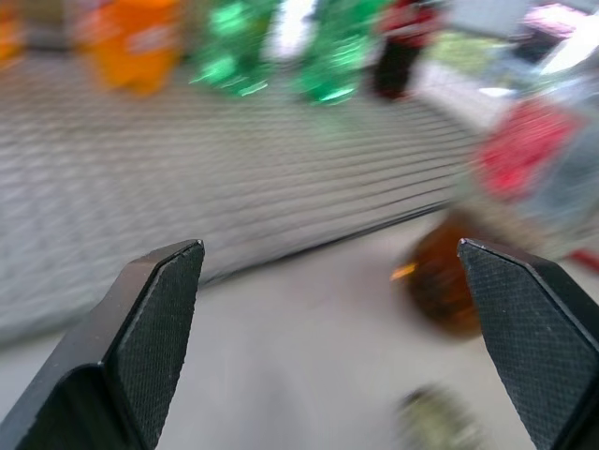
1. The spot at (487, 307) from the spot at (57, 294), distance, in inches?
6 in
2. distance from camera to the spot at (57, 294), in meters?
0.14 m
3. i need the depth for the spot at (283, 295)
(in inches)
7 in
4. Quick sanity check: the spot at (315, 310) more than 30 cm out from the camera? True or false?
False
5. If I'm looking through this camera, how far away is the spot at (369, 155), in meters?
0.31 m
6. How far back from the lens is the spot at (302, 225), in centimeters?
21 cm
